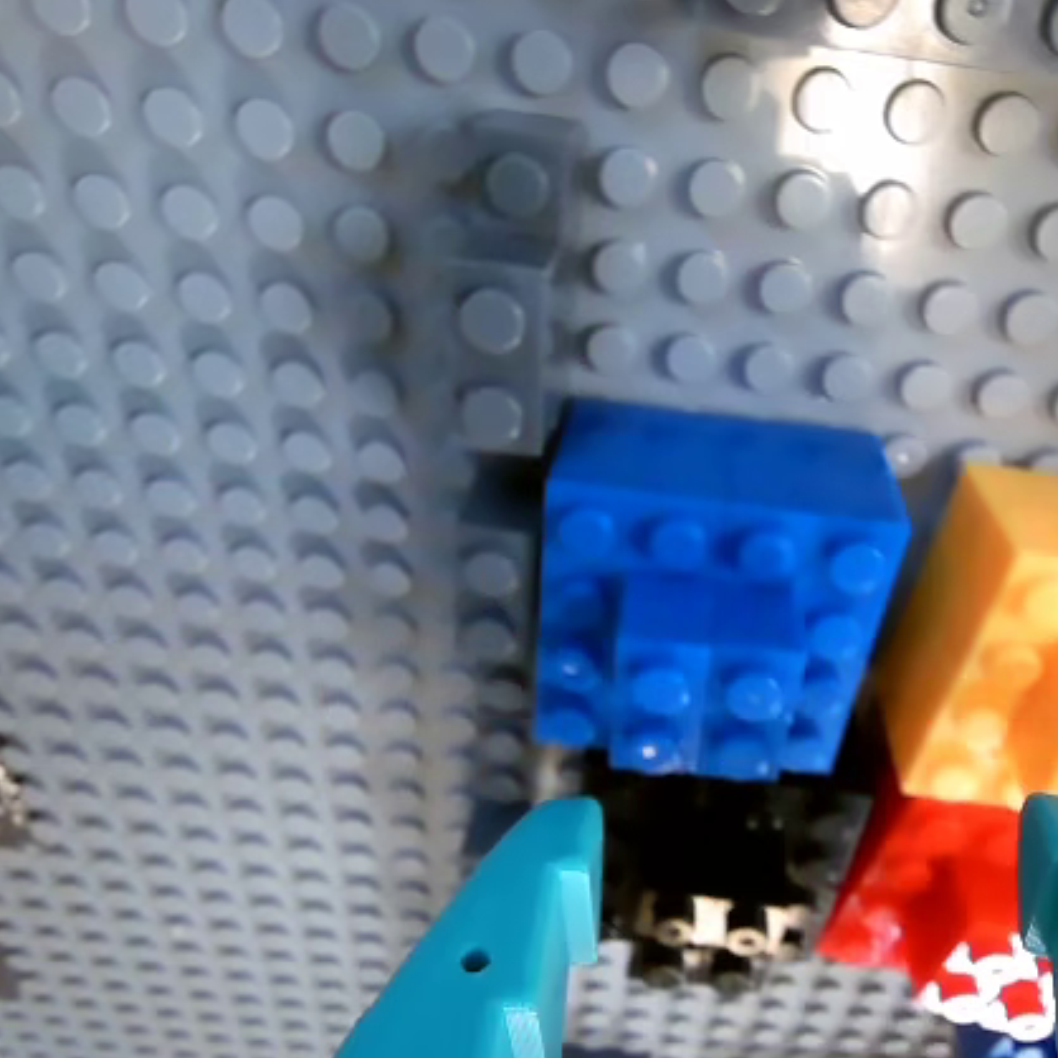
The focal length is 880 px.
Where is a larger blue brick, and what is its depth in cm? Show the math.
Location: (775, 522)
Endpoints: (543, 576), (880, 615)
Apparent size = √((880 − 543)² + (615 − 576)²) = 339 px
True size ≈ 3.0 cm
Depth = focal length × true size ÷ apparent size = 880 × 3.0 ÷ 339 = 7.8 cm
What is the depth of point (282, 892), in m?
0.138
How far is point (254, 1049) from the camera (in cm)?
16.6
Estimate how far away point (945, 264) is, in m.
0.080
